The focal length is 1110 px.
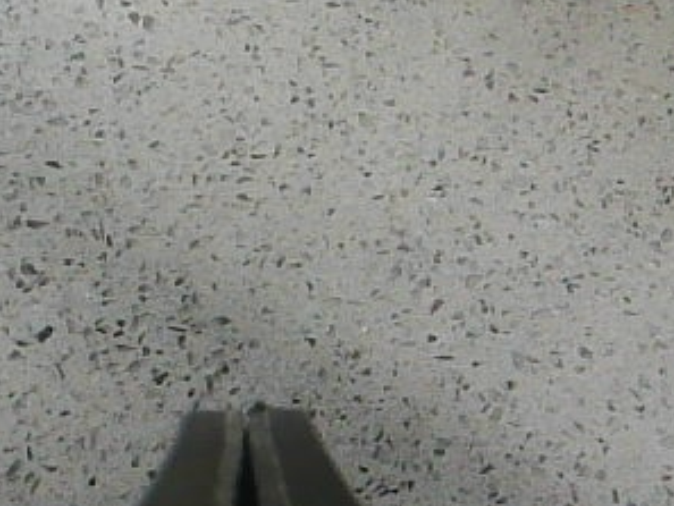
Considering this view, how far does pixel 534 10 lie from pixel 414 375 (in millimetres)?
106

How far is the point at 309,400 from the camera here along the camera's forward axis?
0.227m

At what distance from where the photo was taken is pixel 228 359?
0.744 ft

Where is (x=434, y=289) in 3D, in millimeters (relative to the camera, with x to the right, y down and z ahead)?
(21, 8, 245)

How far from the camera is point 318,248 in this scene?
0.797ft

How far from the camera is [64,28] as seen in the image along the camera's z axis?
0.253m

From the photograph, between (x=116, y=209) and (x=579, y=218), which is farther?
(x=579, y=218)

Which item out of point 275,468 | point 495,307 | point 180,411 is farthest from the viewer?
point 495,307

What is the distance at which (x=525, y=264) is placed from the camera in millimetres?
253

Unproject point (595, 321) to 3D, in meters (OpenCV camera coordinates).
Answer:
(0.056, 0.015, 0.250)

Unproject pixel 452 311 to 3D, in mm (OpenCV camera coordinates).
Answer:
(25, 13, 243)

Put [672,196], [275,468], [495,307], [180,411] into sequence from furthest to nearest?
[672,196]
[495,307]
[180,411]
[275,468]

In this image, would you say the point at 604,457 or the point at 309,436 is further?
the point at 604,457

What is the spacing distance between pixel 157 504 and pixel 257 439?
15 millimetres

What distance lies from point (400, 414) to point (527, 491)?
29mm

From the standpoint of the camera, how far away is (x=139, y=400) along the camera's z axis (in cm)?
21.9

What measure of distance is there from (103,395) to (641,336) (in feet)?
0.384

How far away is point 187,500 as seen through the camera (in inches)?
3.63

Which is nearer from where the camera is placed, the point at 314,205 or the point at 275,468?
the point at 275,468

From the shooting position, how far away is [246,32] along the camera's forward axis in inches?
10.39

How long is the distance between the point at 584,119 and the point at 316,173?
69mm

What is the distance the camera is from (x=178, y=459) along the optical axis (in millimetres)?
100

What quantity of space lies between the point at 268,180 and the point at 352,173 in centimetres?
2.0
